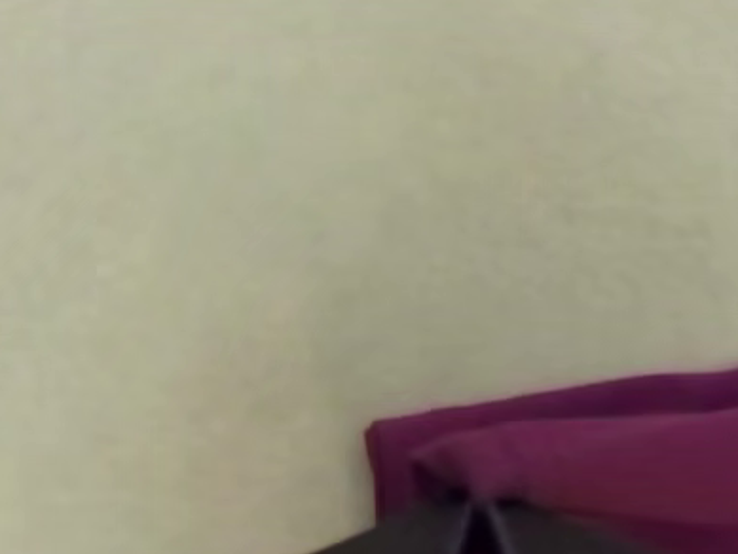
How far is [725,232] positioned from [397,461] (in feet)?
0.458

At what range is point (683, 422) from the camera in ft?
0.556

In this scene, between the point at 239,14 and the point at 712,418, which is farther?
the point at 239,14

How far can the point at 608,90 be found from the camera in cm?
22.7

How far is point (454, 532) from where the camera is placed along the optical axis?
0.079 metres

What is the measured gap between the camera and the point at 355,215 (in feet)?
0.647

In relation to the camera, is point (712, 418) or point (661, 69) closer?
point (712, 418)

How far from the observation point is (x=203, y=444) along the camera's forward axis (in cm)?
16.7

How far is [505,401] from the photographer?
0.174 metres

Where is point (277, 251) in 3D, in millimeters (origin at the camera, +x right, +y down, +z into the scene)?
(-27, -8, 191)

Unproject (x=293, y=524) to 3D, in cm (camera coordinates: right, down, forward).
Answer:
(-2.1, 6.3, 16.0)

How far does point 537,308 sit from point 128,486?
0.127 metres

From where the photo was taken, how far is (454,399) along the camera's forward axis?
17.6 centimetres

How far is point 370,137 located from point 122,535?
14.1 cm

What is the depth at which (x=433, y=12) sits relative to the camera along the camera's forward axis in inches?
9.29

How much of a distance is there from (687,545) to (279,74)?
0.199 metres

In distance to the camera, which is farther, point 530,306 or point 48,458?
point 530,306

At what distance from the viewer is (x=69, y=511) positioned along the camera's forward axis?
15.7 cm

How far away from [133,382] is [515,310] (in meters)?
0.111

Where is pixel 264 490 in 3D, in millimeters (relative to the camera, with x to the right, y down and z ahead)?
(-28, 55, 163)

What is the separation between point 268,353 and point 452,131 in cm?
9.4
